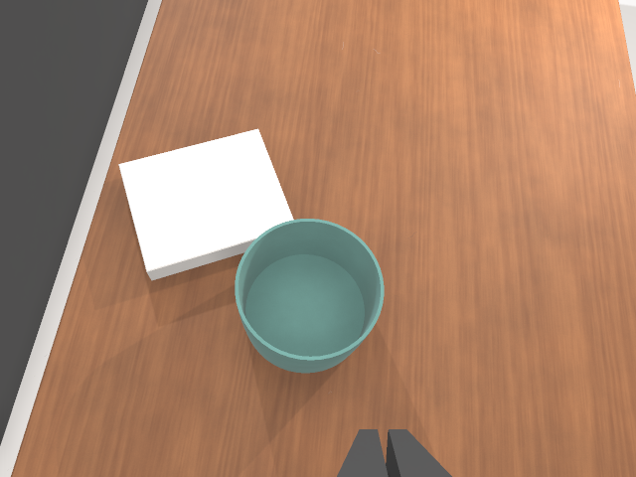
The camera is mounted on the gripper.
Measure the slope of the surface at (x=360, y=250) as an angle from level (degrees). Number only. 88
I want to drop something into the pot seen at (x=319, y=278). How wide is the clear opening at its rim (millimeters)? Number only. 105
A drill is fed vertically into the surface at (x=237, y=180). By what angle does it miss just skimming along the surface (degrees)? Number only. 90
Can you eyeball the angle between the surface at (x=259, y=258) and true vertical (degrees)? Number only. 3
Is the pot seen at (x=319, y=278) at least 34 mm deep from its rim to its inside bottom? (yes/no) yes
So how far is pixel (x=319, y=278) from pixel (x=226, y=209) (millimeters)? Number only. 100
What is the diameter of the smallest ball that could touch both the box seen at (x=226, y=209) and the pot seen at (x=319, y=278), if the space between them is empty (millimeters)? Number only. 13
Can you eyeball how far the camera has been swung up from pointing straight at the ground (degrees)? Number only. 25
